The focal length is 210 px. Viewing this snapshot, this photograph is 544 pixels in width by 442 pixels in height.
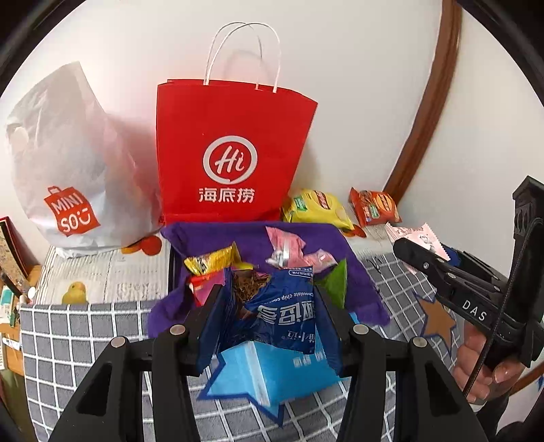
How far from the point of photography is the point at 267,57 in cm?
28.9

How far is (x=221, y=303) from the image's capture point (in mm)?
102

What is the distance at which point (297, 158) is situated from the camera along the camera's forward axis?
327 millimetres

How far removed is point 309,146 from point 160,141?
0.34 m

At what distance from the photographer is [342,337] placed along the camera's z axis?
0.234ft

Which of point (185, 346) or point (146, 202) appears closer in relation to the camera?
point (185, 346)

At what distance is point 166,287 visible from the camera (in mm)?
295

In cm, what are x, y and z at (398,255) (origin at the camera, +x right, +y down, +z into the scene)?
(11.3, 1.7, 15.6)

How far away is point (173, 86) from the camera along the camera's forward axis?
193mm

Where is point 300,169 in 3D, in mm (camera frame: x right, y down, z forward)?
(80, -168, 499)

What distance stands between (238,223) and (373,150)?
46.0 cm

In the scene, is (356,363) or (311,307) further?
(311,307)

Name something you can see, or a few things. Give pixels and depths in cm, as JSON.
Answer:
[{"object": "red bag", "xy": [235, 150], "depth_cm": 29.3}]

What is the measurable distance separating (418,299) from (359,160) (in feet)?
1.34

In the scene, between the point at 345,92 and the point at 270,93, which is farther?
the point at 345,92

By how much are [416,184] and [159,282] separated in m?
0.77

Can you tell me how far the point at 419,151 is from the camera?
1.679 feet

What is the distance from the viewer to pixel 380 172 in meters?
0.60
